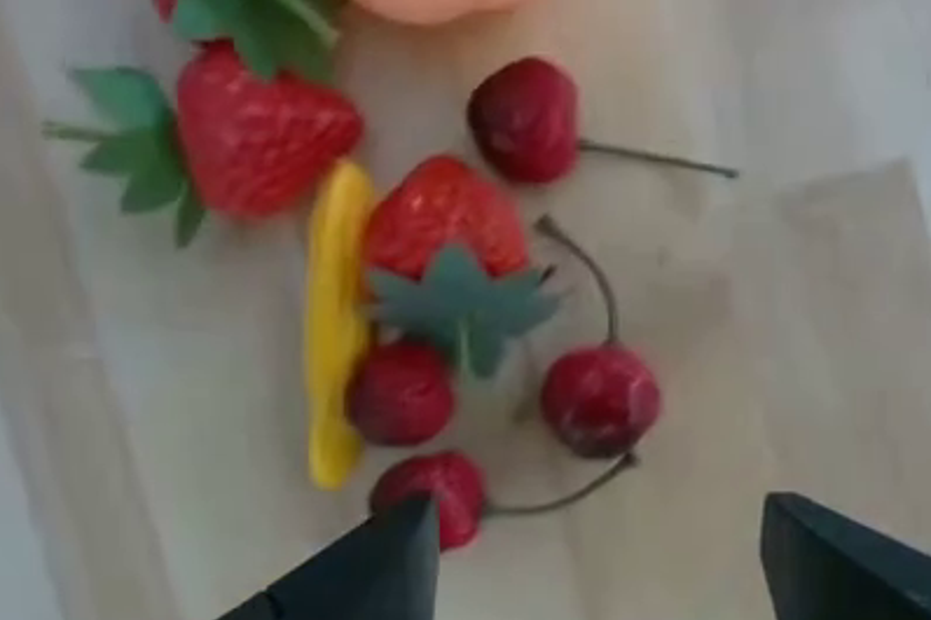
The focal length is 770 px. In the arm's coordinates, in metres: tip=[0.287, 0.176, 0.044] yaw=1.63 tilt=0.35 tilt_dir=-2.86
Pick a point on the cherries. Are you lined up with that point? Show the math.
Cherries: at (600, 403)
Going straight down, the gripper lands at: (618, 477)
Error right in the picture ≈ -0.004 m
Error up in the picture ≈ 0.016 m
Picture right, in the arm's axes = (cos(yaw), sin(yaw)) = (cos(1.63), sin(1.63)) = (-0.059, 0.998)
Picture up, in the arm's axes = (-sin(yaw), cos(yaw)) = (-0.998, -0.059)
Move = error right × picture right + error up × picture up = -0.004 × (-0.059, 0.998) + 0.016 × (-0.998, -0.059) = (-0.016, -0.005) m
Goal = tip + move = (0.287, 0.176) + (-0.016, -0.005) = (0.271, 0.171) m
Distance to move = √((-0.016)² + (-0.005)²) = 0.017 m
Lined up (within 0.02 m)? 0.017 < 0.02, so yes
